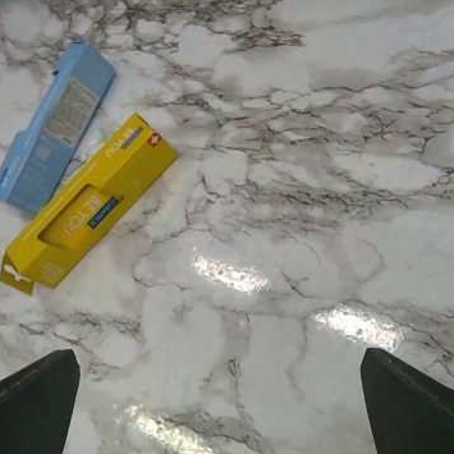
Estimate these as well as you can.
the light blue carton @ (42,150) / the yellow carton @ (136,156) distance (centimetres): 10.9
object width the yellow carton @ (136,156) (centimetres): 4.9
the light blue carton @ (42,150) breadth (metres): 0.044
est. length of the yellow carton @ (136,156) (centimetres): 17.6
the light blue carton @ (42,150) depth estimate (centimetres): 44.4
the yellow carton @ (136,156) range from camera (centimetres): 39.3
